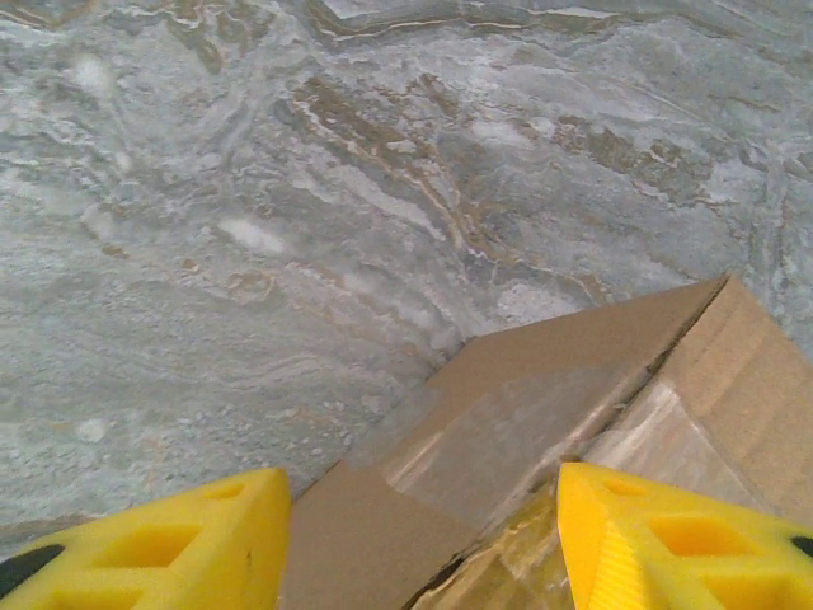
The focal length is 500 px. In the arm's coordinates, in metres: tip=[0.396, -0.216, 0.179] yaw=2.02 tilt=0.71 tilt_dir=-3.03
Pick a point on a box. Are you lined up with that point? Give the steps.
Box: at (678, 386)
Spot straight below the gripper: (329, 446)
Gap right in the image: about 0.061 m
Gap up in the image: about 0.021 m
Image right, in the arm's axes = (cos(yaw), sin(yaw)) = (cos(2.02), sin(2.02)) = (-0.434, 0.901)
Image up, in the arm's axes = (-sin(yaw), cos(yaw)) = (-0.901, -0.434)
Move = gap right * image right + gap up * image up = 0.061 * (-0.434, 0.901) + 0.021 * (-0.901, -0.434) = (-0.045, 0.046) m
Target = tip + move = (0.396, -0.216) + (-0.045, 0.046) = (0.351, -0.170) m
Distance to move = sqrt((-0.045)^2 + 0.046^2) = 0.064 m
Lined up (within 0.02 m)? 0.064 >= 0.02, so no
